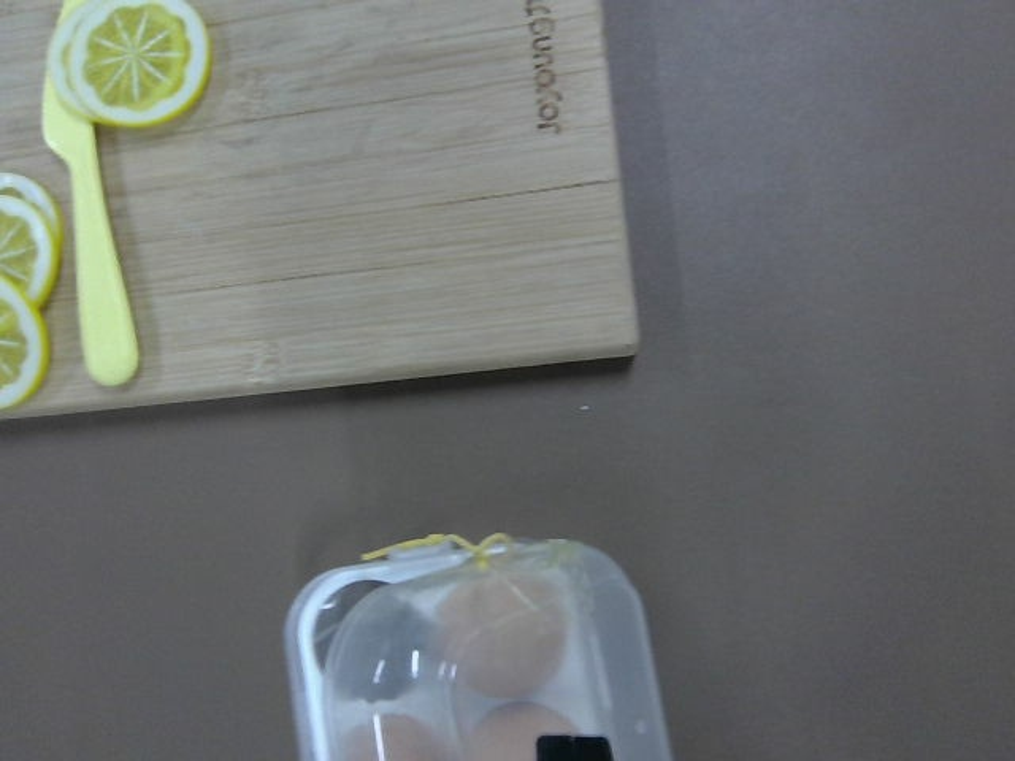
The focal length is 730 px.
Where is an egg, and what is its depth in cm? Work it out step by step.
Location: (495, 657)
Opposite edges: (438, 634), (565, 634)
Size in pixels = 565 - 438 = 127 px
Actual size: about 4.2 cm
Depth = focal length * actual size / size in pixels = 730 * 4.2 / 127 = 24.1 cm
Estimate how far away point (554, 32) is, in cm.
27.9
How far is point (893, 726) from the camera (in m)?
0.253
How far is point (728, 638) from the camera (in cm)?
26.5
